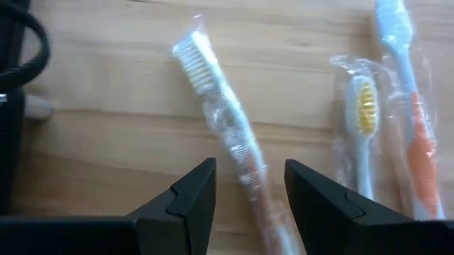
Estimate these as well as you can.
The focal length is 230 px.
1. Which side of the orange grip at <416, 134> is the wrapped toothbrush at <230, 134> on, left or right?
Left
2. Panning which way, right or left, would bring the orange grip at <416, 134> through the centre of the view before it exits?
Right
